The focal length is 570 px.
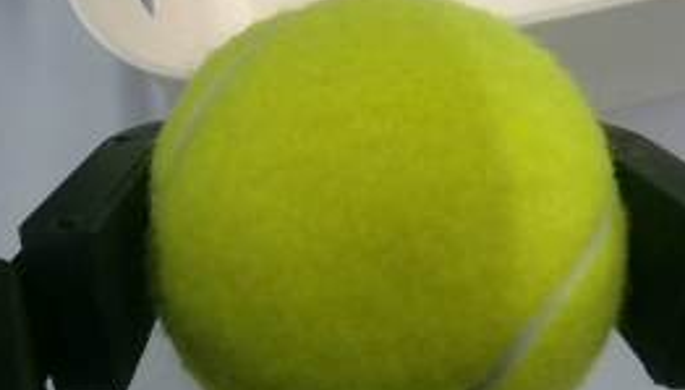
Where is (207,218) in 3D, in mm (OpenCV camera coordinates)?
(-17, 3, 71)

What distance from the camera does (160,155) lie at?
8.0cm

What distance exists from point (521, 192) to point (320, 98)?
2.7 centimetres

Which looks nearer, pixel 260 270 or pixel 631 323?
pixel 260 270

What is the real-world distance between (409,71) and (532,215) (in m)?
0.023

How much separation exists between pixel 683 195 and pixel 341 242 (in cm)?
4.8

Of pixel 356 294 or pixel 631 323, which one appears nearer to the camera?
pixel 356 294

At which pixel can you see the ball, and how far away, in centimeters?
[385, 231], 6.5 centimeters

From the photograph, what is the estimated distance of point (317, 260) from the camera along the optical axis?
0.065 m

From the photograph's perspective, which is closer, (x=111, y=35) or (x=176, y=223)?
(x=176, y=223)

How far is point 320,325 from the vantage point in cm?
6.5

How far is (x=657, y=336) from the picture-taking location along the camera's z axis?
82mm

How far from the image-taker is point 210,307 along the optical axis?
0.070 m

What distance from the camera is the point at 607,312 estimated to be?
7.5cm

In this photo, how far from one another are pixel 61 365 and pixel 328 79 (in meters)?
0.052

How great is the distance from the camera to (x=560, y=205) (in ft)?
0.227

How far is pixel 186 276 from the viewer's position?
0.072 meters

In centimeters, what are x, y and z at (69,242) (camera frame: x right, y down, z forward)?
(-3.3, 0.6, 6.9)
